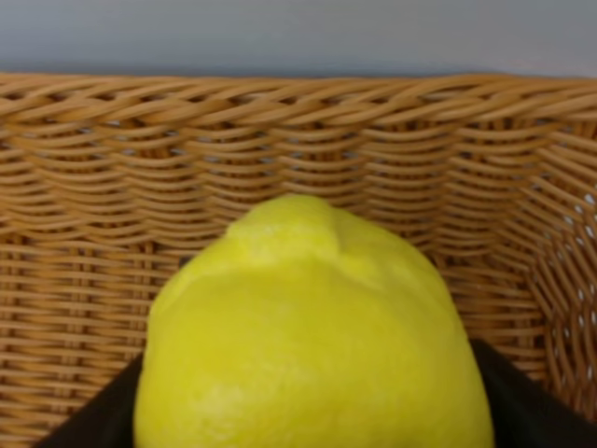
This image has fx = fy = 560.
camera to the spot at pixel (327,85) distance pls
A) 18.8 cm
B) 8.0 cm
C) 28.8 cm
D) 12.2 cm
A
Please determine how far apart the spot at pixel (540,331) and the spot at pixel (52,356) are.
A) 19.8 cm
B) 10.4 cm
A
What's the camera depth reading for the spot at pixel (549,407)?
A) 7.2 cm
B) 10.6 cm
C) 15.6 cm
B
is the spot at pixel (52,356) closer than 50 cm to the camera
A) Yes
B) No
A
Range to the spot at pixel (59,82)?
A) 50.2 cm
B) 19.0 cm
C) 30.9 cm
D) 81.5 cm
B
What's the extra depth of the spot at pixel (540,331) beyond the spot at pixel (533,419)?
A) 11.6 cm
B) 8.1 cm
A
